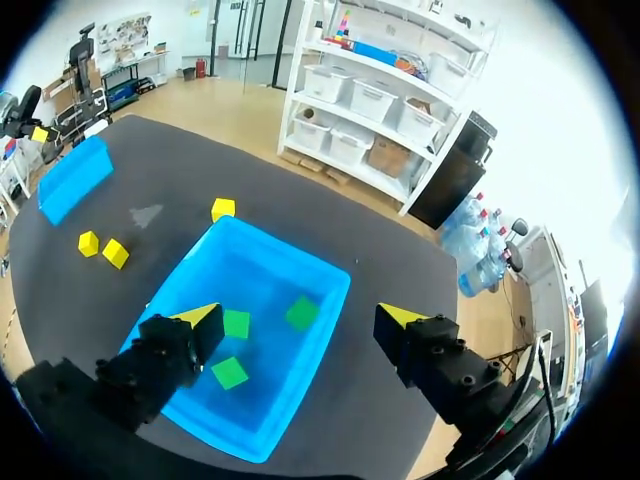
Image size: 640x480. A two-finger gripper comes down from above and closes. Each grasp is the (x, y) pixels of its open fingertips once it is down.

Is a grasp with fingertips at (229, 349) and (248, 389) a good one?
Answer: Yes

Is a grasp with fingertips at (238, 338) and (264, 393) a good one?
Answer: No

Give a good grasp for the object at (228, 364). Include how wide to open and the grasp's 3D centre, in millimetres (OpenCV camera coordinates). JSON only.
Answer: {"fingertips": [[213, 381], [251, 362]], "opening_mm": 52, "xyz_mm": [-84, 157, 190]}

